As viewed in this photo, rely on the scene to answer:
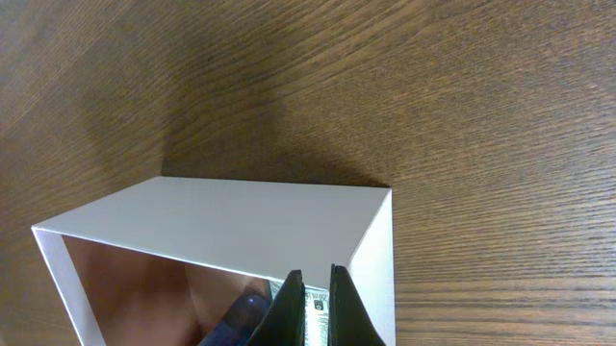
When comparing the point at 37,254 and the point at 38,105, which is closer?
the point at 38,105

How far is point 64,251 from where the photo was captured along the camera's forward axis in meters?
0.193

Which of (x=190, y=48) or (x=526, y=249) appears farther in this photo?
(x=190, y=48)

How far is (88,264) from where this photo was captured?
208mm

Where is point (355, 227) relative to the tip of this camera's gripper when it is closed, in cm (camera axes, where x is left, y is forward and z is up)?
(-2.3, 4.5, 1.0)

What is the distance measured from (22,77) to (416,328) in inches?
16.25

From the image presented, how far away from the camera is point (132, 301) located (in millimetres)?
239

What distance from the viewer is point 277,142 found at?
200 millimetres

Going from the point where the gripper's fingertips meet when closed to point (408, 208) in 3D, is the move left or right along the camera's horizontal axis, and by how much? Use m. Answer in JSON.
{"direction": "right", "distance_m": 0.059}

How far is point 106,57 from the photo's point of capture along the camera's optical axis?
243 millimetres

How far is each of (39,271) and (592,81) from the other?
622 millimetres

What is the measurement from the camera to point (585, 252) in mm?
145

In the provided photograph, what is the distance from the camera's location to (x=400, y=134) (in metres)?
0.165

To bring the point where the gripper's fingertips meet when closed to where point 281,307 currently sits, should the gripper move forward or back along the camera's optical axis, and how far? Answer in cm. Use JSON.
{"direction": "back", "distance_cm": 2.5}

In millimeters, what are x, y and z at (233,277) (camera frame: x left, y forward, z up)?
(60, 259, -87)

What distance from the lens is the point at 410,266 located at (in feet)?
0.615

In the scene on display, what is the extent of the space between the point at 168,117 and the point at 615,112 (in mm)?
253

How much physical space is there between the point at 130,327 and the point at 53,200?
0.218 m

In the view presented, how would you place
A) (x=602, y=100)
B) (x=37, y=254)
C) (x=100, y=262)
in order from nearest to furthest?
(x=602, y=100)
(x=100, y=262)
(x=37, y=254)

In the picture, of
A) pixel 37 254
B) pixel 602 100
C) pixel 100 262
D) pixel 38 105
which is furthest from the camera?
pixel 37 254

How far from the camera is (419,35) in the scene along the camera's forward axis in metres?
0.146

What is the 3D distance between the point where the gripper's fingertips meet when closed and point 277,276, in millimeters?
19

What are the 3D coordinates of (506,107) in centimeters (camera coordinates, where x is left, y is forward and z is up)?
(-9.2, 14.1, 3.0)

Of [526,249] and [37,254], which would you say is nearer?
[526,249]

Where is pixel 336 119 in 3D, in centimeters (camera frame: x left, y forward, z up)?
(-1.8, 17.8, 3.0)

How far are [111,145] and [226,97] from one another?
143mm

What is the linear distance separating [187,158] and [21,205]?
1.067 ft
